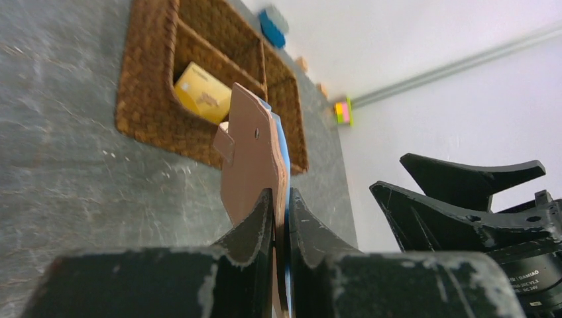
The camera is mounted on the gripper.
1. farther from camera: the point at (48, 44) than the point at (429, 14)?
no
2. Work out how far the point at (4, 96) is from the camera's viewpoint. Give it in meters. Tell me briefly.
Maybe 0.20 meters.
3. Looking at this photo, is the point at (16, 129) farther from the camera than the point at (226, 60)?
no
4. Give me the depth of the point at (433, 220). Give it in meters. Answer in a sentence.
It's 0.22 meters away.
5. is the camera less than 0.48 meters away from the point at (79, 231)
yes
